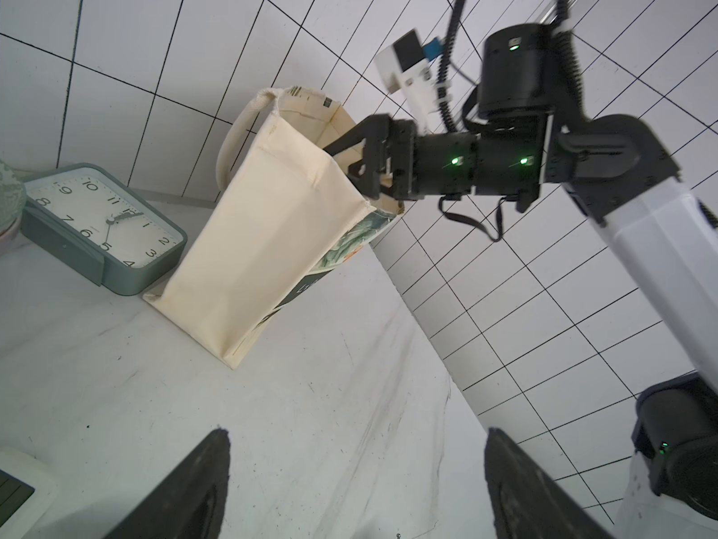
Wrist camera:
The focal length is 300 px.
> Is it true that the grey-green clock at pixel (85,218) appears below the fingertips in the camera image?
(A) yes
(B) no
(B)
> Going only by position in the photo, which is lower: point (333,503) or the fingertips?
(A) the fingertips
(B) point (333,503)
(B)
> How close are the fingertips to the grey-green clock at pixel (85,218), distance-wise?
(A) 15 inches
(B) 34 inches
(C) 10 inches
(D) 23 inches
(A)
